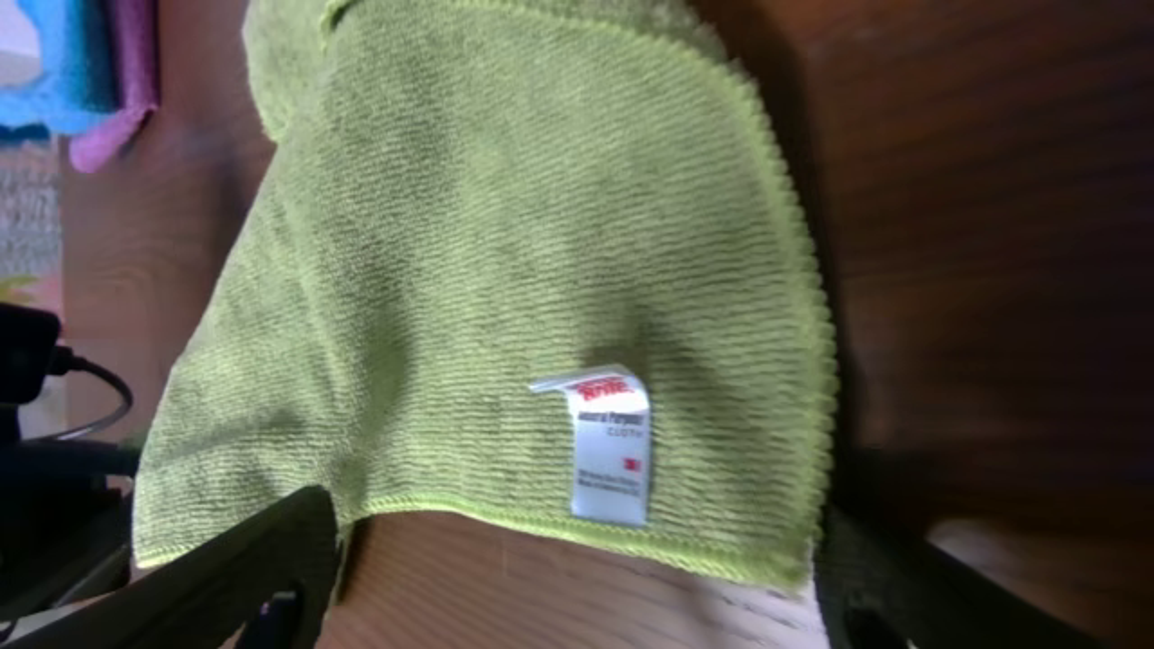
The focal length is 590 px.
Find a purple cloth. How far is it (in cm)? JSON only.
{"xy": [94, 146], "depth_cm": 43.4}
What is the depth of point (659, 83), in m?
0.111
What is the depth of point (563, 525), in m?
0.126
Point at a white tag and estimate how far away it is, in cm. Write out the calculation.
Location: (606, 395)
Edge pixels: (582, 372), (633, 526)
Span in the image = sqrt((633 - 582)^2 + (526 - 372)^2) = 162 px
Real span: about 3.1 cm
Distance = focal length * real span / span in the image = 590 * 3.1 / 162 = 11.3 cm
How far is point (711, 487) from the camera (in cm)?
10.2
